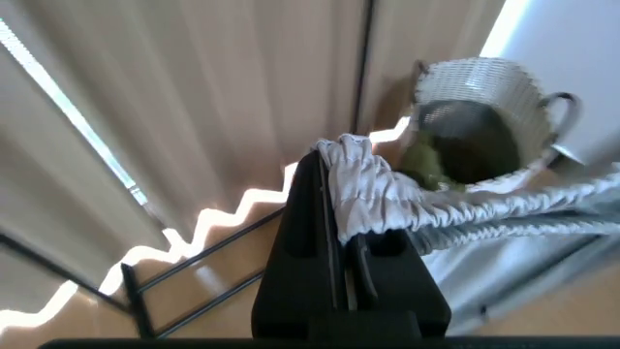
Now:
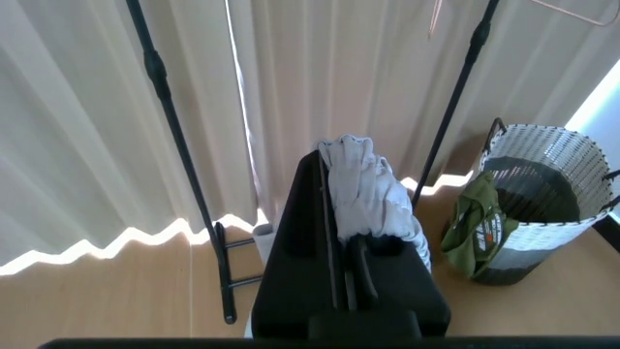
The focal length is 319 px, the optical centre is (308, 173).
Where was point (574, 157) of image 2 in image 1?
[500, 86]
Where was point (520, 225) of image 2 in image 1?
[467, 188]
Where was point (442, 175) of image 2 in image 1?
[371, 134]
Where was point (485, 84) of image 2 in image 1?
[395, 22]
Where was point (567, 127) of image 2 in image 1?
[485, 52]
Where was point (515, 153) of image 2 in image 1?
[442, 95]
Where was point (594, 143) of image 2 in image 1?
[517, 67]
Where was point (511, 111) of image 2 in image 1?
[428, 47]
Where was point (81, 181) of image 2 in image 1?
out of view
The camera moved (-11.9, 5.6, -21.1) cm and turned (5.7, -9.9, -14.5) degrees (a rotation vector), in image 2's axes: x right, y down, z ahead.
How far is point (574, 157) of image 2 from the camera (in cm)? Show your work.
Same point in image 1: (500, 86)
Lens distortion: small
Corrected for the turn = (500, 86) rotated by (-5.7, 9.9, 14.5) degrees = (595, 173)
Shift in x = 595 - 574 = 21 px
Pixels from centre = 595 - 308 = 287 px
Depth = (focal length * move right - pixels from centre * move ahead) / shift = (319 * (-11.9) - 287 * (-21.1)) / 21 = (-3796.1 - (-6055.7)) / 21 = 2259.6 / 21 = 107.6 cm
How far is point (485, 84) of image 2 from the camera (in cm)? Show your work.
Same point in image 1: (395, 22)
Lens distortion: small
Corrected for the turn = (395, 22) rotated by (-5.7, 9.9, 14.5) degrees = (486, 84)
Shift in x = 486 - 485 = 1 px, too small to triangulate
Depth by eye: about 108.9 cm
